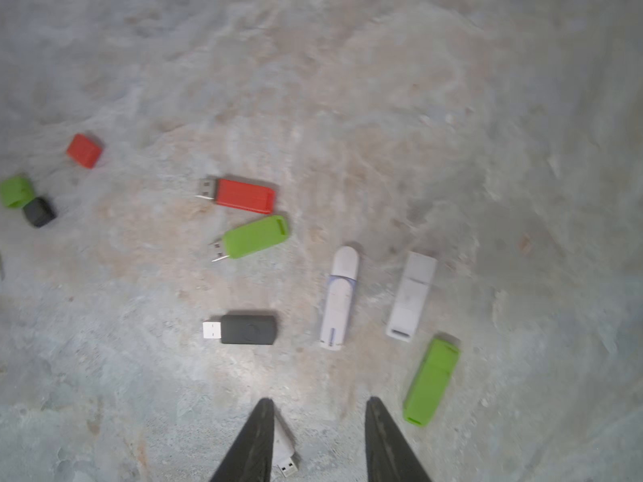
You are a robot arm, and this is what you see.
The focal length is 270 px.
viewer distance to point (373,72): 19.6 cm
